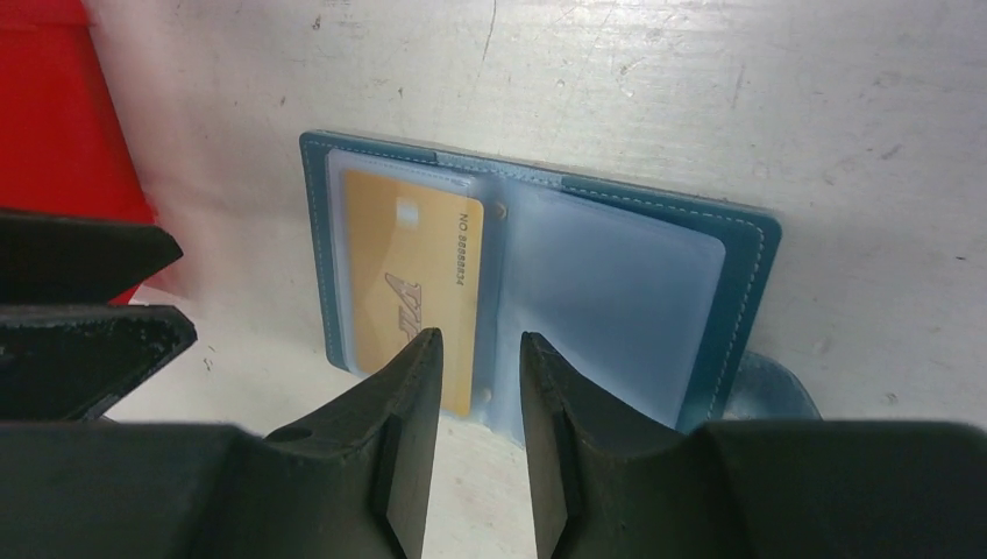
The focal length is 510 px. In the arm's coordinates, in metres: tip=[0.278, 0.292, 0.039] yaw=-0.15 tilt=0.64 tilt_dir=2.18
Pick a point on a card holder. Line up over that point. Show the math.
Card holder: pixel (604, 274)
Where the gripper would land: (514, 306)
Error right in the image ≈ 0.030 m
Error up in the image ≈ 0.019 m
Image right, in the arm's axes = (cos(yaw), sin(yaw)) = (cos(-0.15), sin(-0.15)) = (0.989, -0.149)
Image up, in the arm's axes = (-sin(yaw), cos(yaw)) = (0.149, 0.989)
Move = error right × image right + error up × image up = 0.030 × (0.989, -0.149) + 0.019 × (0.149, 0.989) = (0.033, 0.014) m
Goal = tip + move = (0.278, 0.292) + (0.033, 0.014) = (0.311, 0.306) m
Distance to move = √(0.033² + 0.014²) = 0.036 m
Lined up to begin with (within 0.02 m)? 0.036 ≥ 0.02, so no
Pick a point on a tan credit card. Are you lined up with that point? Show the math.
Tan credit card: pixel (412, 224)
Where the gripper would land: (514, 306)
Error right in the image ≈ -0.036 m
Error up in the image ≈ 0.025 m
Image right, in the arm's axes = (cos(yaw), sin(yaw)) = (cos(-0.15), sin(-0.15)) = (0.989, -0.149)
Image up, in the arm's axes = (-sin(yaw), cos(yaw)) = (0.149, 0.989)
Move = error right × image right + error up × image up = -0.036 × (0.989, -0.149) + 0.025 × (0.149, 0.989) = (-0.032, 0.030) m
Goal = tip + move = (0.278, 0.292) + (-0.032, 0.030) = (0.246, 0.322) m
Distance to move = √((-0.032)² + 0.030²) = 0.044 m
Lined up (within 0.02 m)? 0.044 ≥ 0.02, so no
